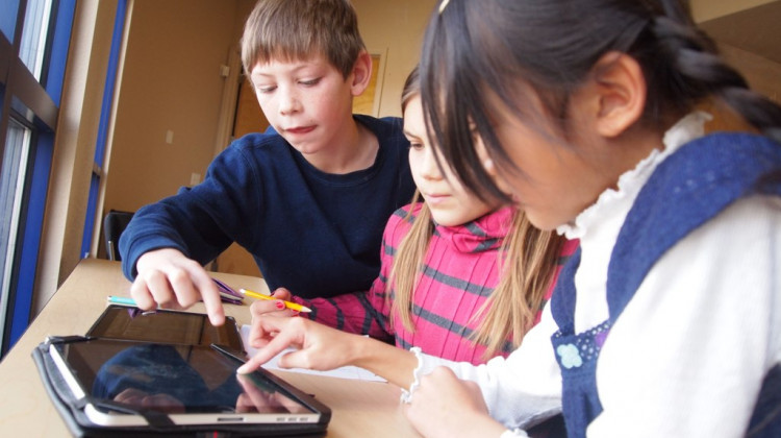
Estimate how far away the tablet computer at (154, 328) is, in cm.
77.9
